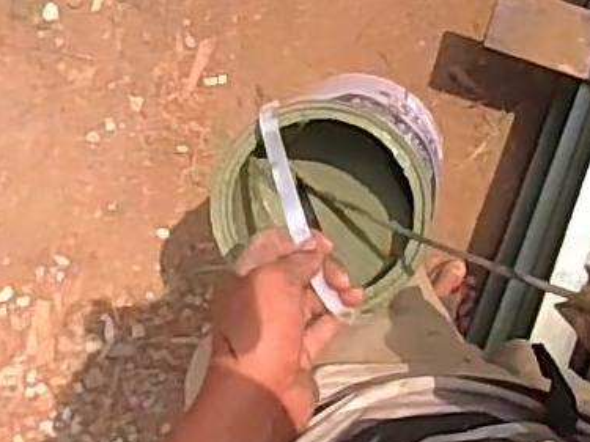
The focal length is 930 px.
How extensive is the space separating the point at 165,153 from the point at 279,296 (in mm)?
895

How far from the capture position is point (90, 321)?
4.560ft

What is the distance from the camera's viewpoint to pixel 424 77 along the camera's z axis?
1385 mm

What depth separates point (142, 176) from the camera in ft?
4.580

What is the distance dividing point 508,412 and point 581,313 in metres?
0.123

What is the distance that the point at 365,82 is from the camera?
799 mm

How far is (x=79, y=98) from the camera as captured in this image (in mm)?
1397

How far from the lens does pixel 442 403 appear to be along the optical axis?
21.34 inches

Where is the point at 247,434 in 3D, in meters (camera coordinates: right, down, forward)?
(-0.022, 0.111, 0.508)

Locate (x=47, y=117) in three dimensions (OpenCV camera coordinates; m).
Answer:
(-0.346, -0.153, 1.401)

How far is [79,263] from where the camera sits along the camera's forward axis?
1.393 meters

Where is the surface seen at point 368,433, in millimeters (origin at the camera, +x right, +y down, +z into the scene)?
(45, 121, 542)

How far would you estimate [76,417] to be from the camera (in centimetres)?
138.6

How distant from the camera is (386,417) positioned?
1.775 ft
